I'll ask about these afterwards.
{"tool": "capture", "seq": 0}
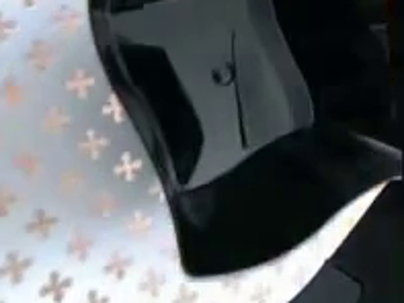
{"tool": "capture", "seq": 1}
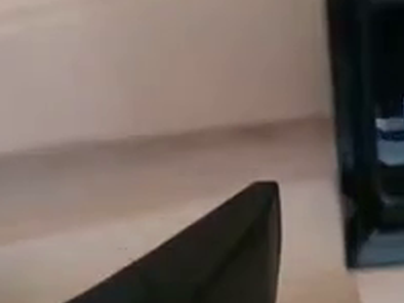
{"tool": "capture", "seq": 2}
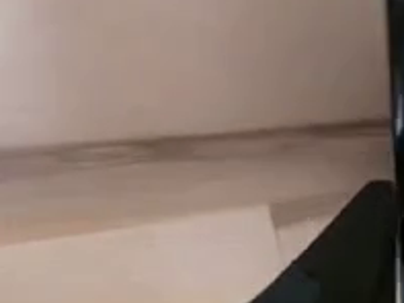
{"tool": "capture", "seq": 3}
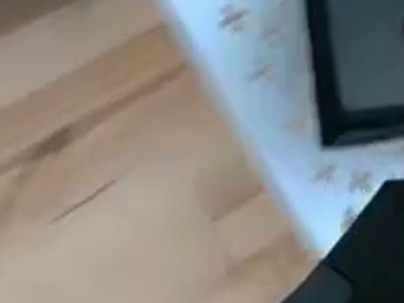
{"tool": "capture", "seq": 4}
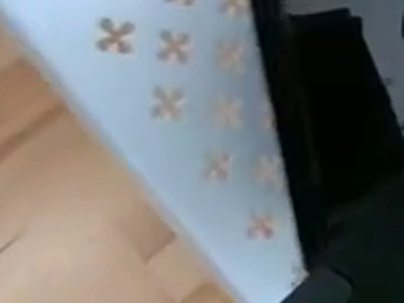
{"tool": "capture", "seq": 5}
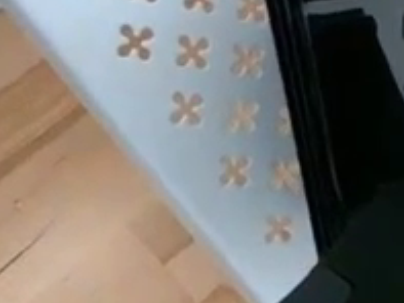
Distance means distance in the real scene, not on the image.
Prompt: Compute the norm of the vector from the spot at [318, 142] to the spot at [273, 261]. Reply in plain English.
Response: Straight line: 32 millimeters.

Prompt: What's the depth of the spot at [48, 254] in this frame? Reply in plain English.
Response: About 265 millimeters.

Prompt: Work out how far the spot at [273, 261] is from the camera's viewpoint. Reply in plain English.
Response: 142 millimeters or so.

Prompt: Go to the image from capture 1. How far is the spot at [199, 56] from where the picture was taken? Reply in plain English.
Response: It's 142 millimeters away.

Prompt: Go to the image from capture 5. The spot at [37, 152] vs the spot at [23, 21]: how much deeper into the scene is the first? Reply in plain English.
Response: The spot at [37, 152] is farther by 135 millimeters.

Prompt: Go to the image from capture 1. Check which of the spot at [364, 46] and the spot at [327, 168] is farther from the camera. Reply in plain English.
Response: The spot at [327, 168] is further away.

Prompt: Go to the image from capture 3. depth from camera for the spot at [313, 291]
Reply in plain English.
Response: I'd say 68 millimeters.

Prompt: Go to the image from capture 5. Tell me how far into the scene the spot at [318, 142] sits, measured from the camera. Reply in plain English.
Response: About 123 millimeters.

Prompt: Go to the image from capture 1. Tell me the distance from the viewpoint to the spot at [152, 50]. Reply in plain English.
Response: Its depth is about 144 millimeters.

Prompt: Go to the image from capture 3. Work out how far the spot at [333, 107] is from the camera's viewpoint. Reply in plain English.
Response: 168 millimeters from the camera.

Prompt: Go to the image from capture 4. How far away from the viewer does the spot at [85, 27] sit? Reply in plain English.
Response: Roughly 127 millimeters.

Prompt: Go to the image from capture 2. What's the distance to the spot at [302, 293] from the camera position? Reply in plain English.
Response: Somewhere near 68 millimeters.

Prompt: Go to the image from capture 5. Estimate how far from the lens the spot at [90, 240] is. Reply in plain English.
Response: It's roughly 268 millimeters from the lens.

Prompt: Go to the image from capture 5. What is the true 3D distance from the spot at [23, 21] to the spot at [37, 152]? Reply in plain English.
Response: approx 139 millimeters

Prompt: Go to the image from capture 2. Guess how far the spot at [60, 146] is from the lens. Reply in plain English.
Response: Roughly 117 millimeters from the viewpoint.

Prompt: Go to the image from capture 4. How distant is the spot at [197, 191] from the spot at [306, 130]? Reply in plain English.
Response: Around 27 millimeters.

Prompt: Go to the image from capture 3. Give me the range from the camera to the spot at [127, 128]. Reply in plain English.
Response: Somewhere near 307 millimeters.

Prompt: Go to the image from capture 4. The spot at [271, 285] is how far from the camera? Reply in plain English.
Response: 143 millimeters or so.

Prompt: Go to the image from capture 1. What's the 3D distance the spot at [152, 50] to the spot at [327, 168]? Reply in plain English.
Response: ~45 millimeters

